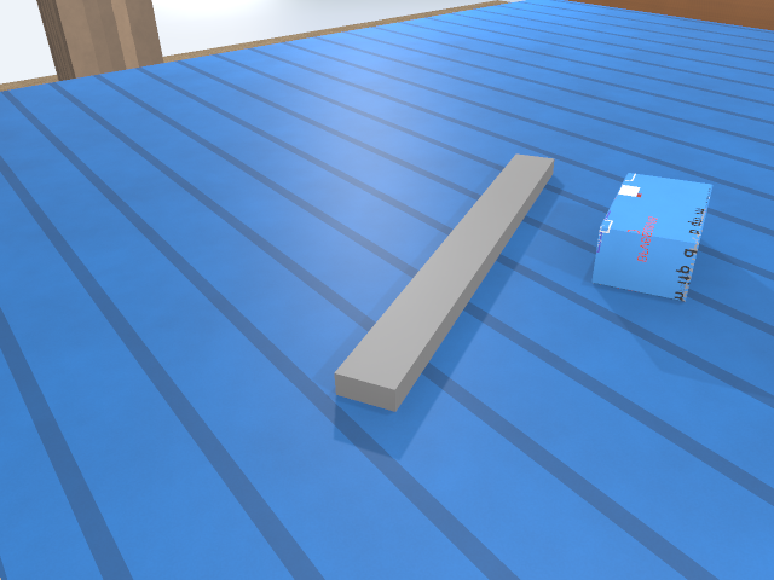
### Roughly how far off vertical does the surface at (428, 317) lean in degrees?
90 deg

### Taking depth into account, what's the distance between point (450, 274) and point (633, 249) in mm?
95mm

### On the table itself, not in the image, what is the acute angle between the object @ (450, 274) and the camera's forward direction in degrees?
26 deg

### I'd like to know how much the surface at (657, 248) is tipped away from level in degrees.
90 deg

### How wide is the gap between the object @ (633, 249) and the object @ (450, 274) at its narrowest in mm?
56mm

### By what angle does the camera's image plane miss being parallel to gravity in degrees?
32 deg

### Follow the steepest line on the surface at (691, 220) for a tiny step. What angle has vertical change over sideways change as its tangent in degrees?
0 deg

